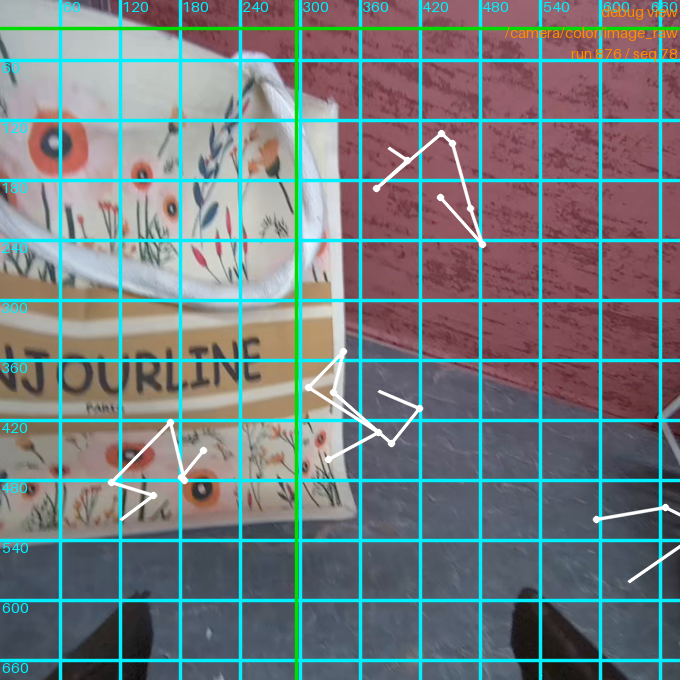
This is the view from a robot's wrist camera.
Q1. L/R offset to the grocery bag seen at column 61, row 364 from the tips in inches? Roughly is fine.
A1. left by 6 inches

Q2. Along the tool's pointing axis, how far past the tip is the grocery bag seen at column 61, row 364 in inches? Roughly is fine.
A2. about 7 inches

